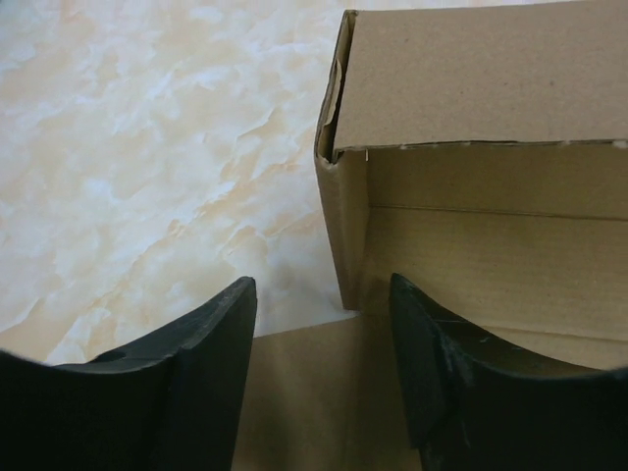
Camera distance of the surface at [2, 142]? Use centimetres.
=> 22.4 centimetres
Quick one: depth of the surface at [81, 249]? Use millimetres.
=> 186 millimetres
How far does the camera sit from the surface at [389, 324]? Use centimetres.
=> 15.0 centimetres
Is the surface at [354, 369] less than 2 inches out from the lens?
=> nope
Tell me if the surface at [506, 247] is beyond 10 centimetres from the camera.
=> yep
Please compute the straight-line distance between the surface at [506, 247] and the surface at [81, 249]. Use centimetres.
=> 19.4 centimetres
